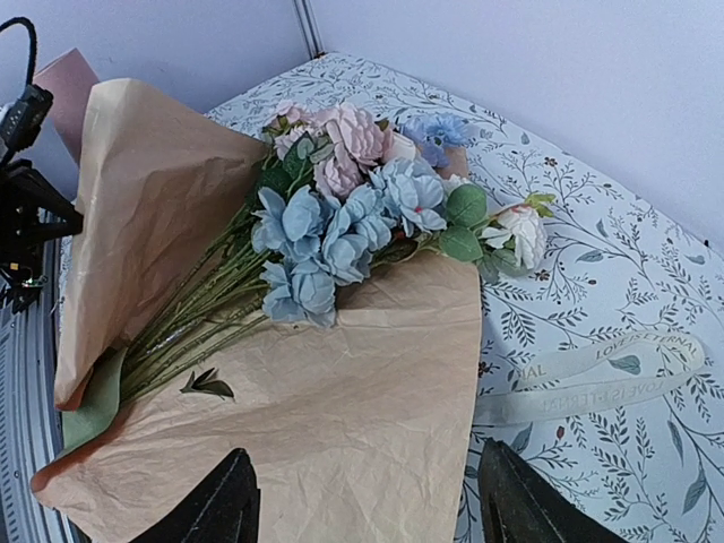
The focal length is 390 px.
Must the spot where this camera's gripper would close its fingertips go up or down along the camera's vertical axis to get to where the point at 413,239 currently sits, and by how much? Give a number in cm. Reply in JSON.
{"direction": "up", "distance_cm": 8.0}

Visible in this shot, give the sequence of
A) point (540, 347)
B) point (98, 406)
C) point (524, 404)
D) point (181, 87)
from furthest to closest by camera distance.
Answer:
point (181, 87) > point (98, 406) > point (540, 347) > point (524, 404)

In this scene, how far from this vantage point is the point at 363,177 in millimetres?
365

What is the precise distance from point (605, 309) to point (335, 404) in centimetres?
25.2

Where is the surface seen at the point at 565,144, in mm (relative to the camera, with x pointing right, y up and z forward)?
(272, 169, 455)

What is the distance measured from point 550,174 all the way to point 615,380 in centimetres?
26.2

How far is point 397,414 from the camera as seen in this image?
0.779 feet

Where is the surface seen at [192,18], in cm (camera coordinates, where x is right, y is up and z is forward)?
(-36.2, 53.0, 64.0)

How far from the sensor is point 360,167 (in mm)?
354

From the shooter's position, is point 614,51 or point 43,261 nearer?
point 614,51

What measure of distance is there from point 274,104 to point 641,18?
61.5cm

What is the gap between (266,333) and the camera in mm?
356

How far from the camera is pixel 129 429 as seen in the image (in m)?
0.309

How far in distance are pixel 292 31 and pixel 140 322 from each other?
0.759 metres

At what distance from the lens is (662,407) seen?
0.780 feet

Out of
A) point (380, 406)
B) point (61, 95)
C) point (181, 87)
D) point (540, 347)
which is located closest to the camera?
point (380, 406)

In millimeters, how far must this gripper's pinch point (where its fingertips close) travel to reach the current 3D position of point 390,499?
112

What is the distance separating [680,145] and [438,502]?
42.0 centimetres

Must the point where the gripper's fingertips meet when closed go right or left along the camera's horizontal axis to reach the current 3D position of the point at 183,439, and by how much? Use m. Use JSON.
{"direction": "left", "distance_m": 0.143}

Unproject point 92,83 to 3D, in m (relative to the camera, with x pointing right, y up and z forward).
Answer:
(-0.417, 0.286, 0.442)

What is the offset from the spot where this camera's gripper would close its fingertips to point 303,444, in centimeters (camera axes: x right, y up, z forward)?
(-4.0, -5.9, 13.5)

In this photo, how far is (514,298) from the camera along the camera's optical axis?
332mm

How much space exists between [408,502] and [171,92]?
2.839ft

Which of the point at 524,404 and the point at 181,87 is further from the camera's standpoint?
the point at 181,87

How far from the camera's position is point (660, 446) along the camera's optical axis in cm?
22.0

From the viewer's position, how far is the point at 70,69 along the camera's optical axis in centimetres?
39.9

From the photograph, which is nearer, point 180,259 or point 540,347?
point 540,347
